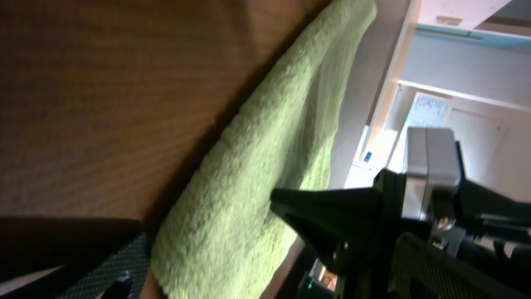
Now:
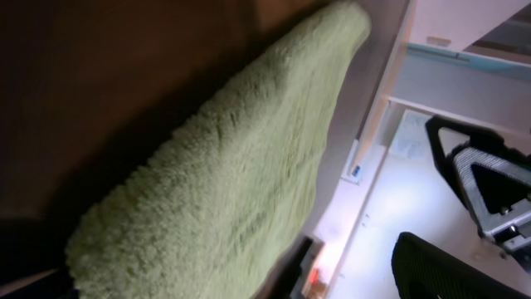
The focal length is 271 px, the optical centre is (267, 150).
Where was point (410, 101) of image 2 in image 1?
[421, 84]
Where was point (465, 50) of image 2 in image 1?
[477, 27]
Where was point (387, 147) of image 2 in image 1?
[398, 131]
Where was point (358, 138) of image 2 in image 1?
[368, 123]
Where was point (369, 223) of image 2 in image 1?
hidden
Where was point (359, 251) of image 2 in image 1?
hidden
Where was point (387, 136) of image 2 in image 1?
[399, 120]
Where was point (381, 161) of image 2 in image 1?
[393, 145]
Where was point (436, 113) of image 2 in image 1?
[447, 94]
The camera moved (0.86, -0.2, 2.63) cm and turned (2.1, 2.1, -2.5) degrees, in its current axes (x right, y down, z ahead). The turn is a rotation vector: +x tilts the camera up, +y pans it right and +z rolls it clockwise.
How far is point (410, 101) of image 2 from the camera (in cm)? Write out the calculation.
Match in image 1: (421, 84)
Lens distortion: small
With the camera's turn undone = (421, 84) rotated by (-2.1, -2.1, 2.5) degrees = (409, 102)
Disparity in x = 409 - 410 = -1 px, too small to triangulate
Depth ≈ 289.8 cm
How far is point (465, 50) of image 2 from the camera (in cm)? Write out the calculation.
Match in image 1: (477, 27)
Lens distortion: small
With the camera's turn undone = (477, 27) rotated by (-2.1, -2.1, 2.5) degrees = (463, 51)
Disparity in x = 463 - 465 = -2 px, too small to triangulate
Depth ≈ 184.1 cm
